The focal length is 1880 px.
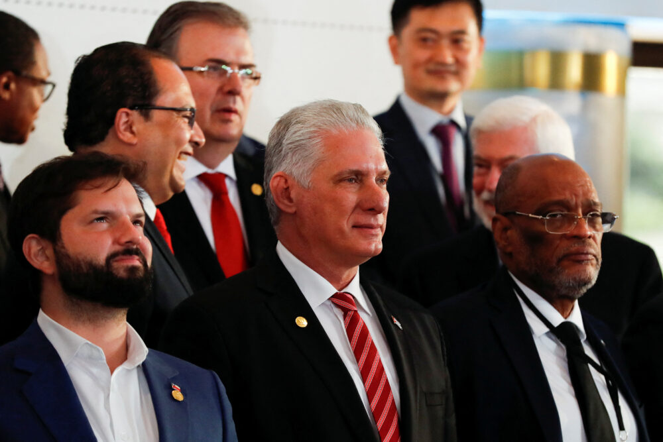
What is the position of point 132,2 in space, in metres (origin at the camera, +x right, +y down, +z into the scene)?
(-0.85, -0.93, 8.00)

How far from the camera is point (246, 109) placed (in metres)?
7.19

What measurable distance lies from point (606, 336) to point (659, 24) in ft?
14.0

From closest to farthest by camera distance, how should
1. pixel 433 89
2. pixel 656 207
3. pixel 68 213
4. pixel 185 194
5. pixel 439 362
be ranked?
pixel 68 213
pixel 439 362
pixel 185 194
pixel 433 89
pixel 656 207

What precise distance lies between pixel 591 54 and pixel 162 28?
3252mm

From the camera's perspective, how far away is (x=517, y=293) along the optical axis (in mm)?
5898

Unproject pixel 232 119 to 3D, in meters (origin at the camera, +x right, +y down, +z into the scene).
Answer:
(-0.37, -0.38, 6.96)

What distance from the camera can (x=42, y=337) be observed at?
4.25m

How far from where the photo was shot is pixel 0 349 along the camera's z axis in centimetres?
420

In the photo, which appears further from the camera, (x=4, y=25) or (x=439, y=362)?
(x=4, y=25)

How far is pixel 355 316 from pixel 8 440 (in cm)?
142

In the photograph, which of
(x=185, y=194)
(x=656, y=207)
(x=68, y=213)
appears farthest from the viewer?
(x=656, y=207)

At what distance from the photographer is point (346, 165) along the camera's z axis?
5.11 metres

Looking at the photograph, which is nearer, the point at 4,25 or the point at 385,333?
the point at 385,333

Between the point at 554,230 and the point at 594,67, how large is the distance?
4.09 metres

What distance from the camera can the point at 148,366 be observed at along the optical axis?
4.38 metres

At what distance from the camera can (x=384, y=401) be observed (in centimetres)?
480

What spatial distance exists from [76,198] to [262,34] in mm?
4223

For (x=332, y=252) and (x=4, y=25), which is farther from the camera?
(x=4, y=25)

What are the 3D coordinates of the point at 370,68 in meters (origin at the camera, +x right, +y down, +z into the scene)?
(0.19, -0.72, 8.89)

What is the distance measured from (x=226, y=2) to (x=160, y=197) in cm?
253

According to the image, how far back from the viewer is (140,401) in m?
4.31

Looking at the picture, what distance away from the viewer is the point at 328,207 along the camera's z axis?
200 inches
